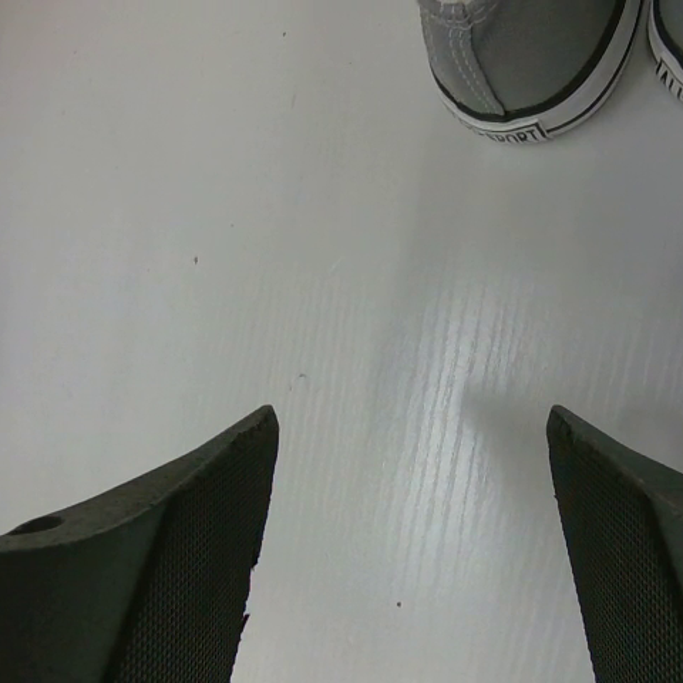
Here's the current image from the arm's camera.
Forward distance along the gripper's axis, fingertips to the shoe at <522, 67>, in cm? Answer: 7.3 cm.
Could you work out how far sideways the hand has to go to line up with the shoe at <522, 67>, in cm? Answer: 3.1 cm right.
